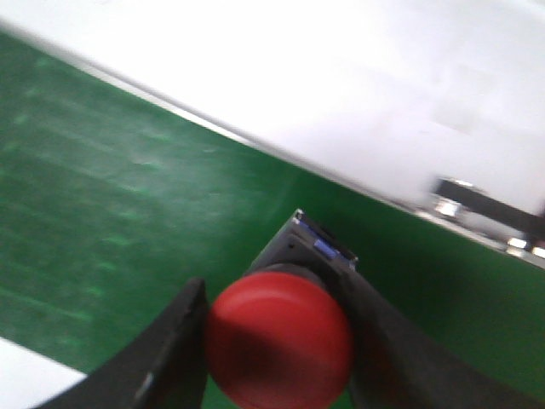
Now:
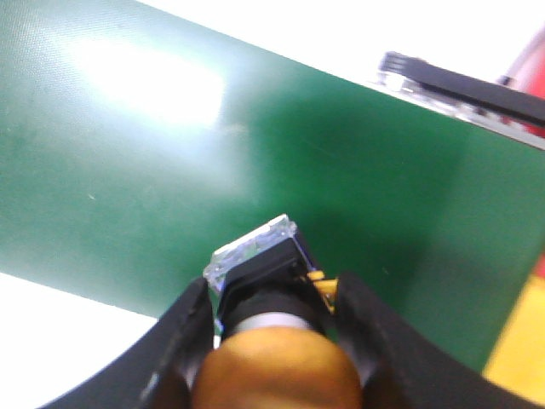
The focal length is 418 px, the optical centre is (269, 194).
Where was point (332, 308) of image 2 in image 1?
on the gripper
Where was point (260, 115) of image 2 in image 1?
hidden
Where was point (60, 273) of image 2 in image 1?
hidden
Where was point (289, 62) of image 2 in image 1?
[361, 198]
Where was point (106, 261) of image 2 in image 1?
hidden
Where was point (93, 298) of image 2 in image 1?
hidden
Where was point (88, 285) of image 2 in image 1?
hidden
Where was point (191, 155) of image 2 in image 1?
hidden
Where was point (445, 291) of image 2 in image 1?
out of view
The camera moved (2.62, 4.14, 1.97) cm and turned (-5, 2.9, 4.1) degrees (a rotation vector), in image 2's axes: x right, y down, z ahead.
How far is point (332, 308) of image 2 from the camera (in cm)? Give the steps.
Same point in image 1: it moves with the camera, so can't triangulate
Depth by eye ≈ 11.4 cm
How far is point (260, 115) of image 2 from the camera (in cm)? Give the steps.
Same point in image 1: hidden, so can't triangulate
Depth by eye ≈ 20.1 cm
